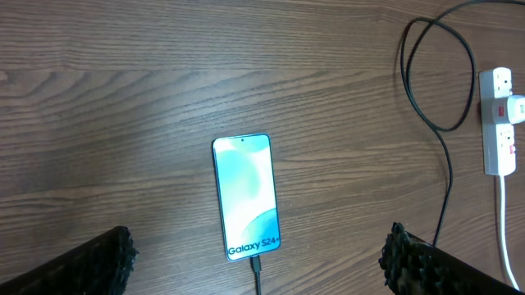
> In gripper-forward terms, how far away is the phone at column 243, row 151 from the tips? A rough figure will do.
approx. 0.23 metres
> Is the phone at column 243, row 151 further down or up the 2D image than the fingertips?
up
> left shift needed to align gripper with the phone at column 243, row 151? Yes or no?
yes
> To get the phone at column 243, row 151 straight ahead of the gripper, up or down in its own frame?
down
